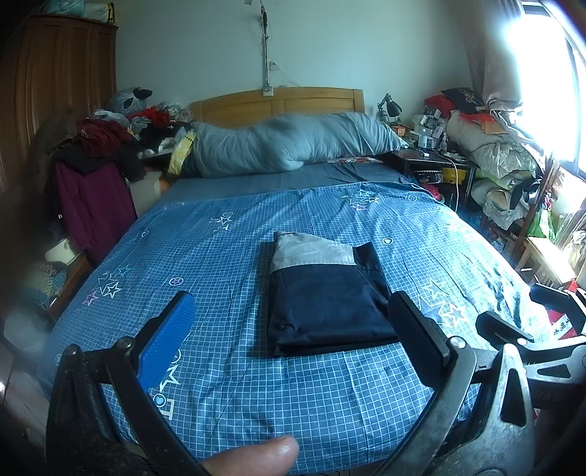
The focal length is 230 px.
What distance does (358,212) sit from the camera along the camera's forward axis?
2.763 ft

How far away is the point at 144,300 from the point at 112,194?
95.6 cm

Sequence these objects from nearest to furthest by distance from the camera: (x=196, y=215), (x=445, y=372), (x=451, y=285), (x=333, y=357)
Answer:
(x=445, y=372) → (x=333, y=357) → (x=451, y=285) → (x=196, y=215)

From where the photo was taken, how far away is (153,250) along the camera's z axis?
2.282ft

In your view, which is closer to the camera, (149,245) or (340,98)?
(149,245)

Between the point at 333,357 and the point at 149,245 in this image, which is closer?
the point at 333,357

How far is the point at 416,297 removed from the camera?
46.2cm

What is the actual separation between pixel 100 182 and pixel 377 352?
1466 mm

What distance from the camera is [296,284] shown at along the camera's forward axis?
0.478 m

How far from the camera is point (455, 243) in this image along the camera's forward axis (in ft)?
1.973

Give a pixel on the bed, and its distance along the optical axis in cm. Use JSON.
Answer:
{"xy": [227, 366], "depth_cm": 35.7}

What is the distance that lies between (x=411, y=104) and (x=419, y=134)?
0.505 metres

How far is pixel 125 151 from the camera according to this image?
109.3cm

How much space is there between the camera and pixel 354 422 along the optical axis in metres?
0.249

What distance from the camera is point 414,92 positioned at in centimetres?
157.4

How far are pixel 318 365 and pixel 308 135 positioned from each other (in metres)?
1.265

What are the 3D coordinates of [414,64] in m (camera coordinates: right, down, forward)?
(1.185, -1.650, 1.420)

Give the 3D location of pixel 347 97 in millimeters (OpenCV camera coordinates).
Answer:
(490, -1207, 1625)
